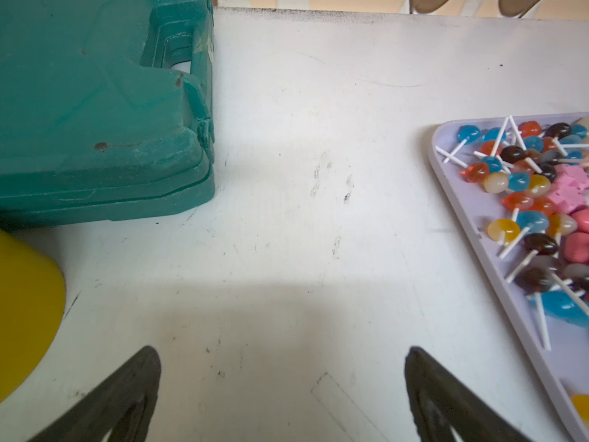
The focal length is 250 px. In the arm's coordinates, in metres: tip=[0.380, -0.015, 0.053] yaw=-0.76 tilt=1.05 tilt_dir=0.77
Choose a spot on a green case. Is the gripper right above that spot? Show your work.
Green case: at (64, 114)
Where the gripper would land: (278, 368)
Offset right in the picture: about -0.118 m
Offset up in the picture: about 0.106 m
Picture right, in the arm's axes = (cos(yaw), sin(yaw)) = (cos(-0.76), sin(-0.76)) = (0.725, -0.689)
Picture up, in the arm's axes = (-sin(yaw), cos(yaw)) = (0.689, 0.725)
Move = offset right * picture right + offset up * picture up = -0.118 * (0.725, -0.689) + 0.106 * (0.689, 0.725) = (-0.013, 0.158) m
Target = tip + move = (0.380, -0.015) + (-0.013, 0.158) = (0.367, 0.143) m
Length of the move = sqrt((-0.013)^2 + 0.158^2) = 0.159 m
Lined up (within 0.02 m)? 0.159 >= 0.02, so no
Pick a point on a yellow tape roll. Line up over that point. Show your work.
Yellow tape roll: at (0, 307)
Where the gripper would land: (278, 368)
Offset right in the picture: about -0.122 m
Offset up in the picture: about 0.019 m
Picture right, in the arm's axes = (cos(yaw), sin(yaw)) = (cos(-0.76), sin(-0.76)) = (0.725, -0.689)
Picture up, in the arm's axes = (-sin(yaw), cos(yaw)) = (0.689, 0.725)
Move = offset right * picture right + offset up * picture up = -0.122 * (0.725, -0.689) + 0.019 * (0.689, 0.725) = (-0.075, 0.098) m
Target = tip + move = (0.380, -0.015) + (-0.075, 0.098) = (0.305, 0.083) m
Length of the move = sqrt((-0.075)^2 + 0.098^2) = 0.123 m
Lined up before moving (within 0.02 m)? 0.123 >= 0.02, so no
